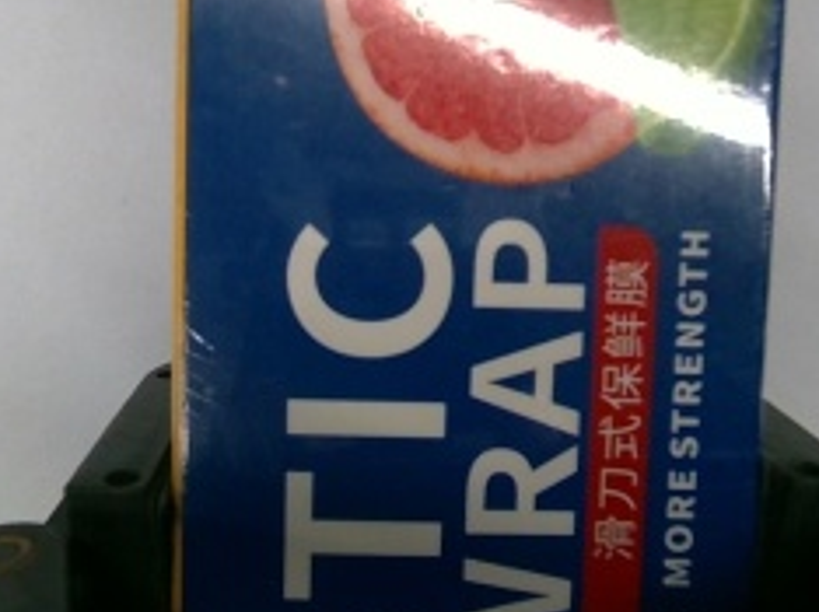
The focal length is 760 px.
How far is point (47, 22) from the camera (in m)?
0.12
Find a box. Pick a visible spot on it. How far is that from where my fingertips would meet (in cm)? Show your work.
Where the fingertips would meet: at (419, 393), depth: about 11.2 cm
Box: at (477, 225), depth: about 6.0 cm
Forward = object depth - fingertip depth = 6.0 - 11.2 = -5.2 cm
Right of the fingertips: about 0.1 cm
Down from the fingertips: about -1.6 cm
Straight-line distance = sqrt(forward^2 + right^2 + down^2) = sqrt((-5.2)^2 + 0.1^2 + (-1.6)^2) = 5.4 cm
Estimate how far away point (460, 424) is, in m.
0.06
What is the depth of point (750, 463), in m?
0.06
